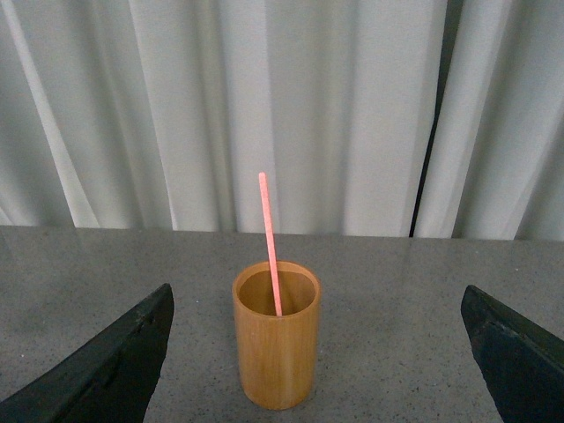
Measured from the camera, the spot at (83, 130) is 22.7 inches away.
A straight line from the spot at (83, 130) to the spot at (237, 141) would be 10.1 inches long.
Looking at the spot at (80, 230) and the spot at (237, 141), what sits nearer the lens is the spot at (237, 141).
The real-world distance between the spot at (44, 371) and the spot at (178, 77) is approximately 16.6 inches.
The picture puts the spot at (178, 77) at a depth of 20.5 inches.
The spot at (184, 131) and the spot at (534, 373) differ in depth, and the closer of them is the spot at (534, 373).
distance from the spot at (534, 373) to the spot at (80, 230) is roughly 29.3 inches
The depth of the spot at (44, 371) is 15.7 inches.
